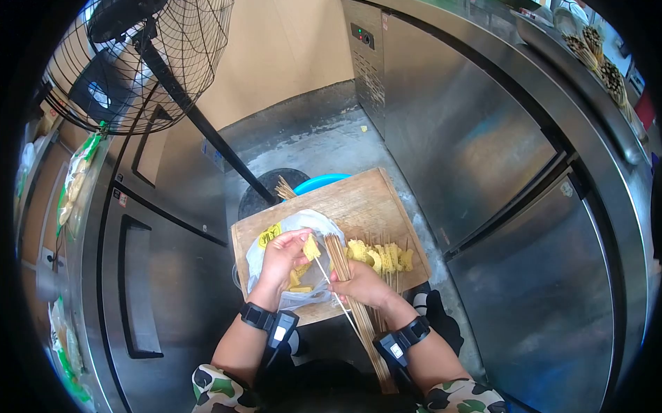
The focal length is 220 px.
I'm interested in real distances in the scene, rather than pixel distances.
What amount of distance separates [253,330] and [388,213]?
1.354ft

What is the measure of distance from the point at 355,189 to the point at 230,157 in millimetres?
421

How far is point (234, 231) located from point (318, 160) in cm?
65.5

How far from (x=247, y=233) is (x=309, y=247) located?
0.29 metres

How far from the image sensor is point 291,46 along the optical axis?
0.75 m

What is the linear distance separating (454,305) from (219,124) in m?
1.43

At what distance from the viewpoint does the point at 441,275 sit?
78.3cm

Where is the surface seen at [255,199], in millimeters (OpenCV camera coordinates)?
(-370, -33, 1015)

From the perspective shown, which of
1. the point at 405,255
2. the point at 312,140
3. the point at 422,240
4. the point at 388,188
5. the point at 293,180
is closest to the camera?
the point at 405,255

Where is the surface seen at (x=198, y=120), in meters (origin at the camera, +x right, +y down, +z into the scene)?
(-0.369, -0.239, 0.480)

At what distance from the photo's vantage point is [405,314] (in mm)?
289

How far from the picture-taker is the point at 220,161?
93.6 cm

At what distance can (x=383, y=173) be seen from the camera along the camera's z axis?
58.5 centimetres

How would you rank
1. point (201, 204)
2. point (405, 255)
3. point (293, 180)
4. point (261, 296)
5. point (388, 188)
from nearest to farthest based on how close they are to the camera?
point (261, 296) → point (405, 255) → point (388, 188) → point (201, 204) → point (293, 180)

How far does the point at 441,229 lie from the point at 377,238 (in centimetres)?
28.6

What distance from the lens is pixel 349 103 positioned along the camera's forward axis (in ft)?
3.76

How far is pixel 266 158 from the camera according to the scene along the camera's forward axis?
3.913ft

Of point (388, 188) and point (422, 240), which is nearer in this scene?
point (388, 188)

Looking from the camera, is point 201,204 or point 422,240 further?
point 422,240

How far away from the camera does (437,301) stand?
1.611 ft

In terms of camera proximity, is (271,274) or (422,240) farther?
(422,240)

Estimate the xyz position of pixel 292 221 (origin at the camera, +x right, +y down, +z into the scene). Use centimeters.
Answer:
(-9.0, 3.4, 49.6)

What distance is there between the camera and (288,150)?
3.896 feet
